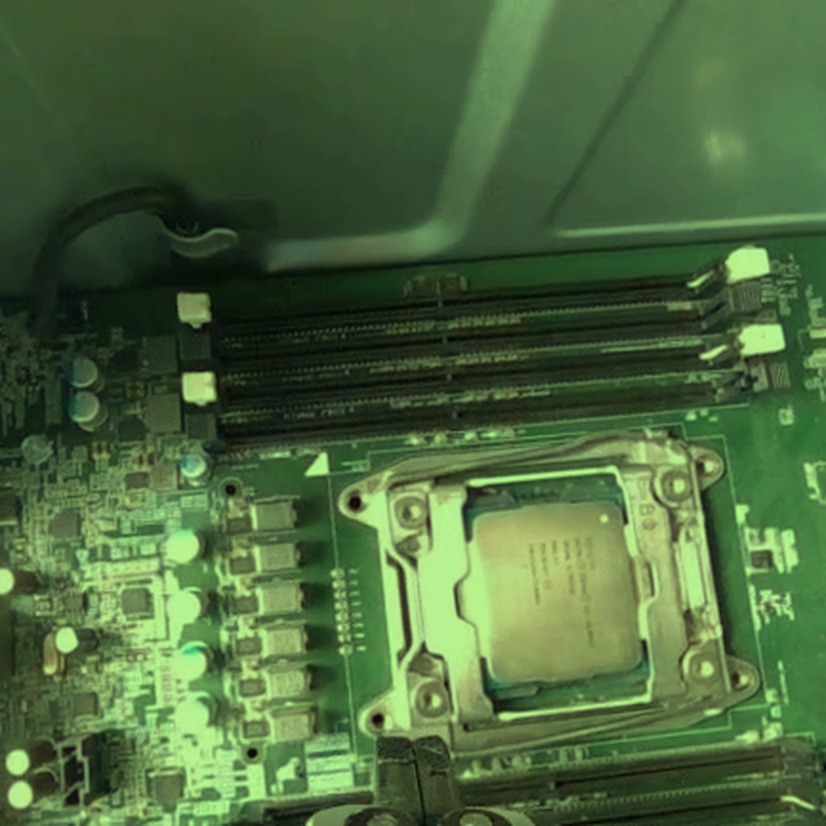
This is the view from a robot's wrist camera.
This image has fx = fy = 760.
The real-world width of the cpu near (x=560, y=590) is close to 44 mm.
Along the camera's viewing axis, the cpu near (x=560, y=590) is 187 mm out.
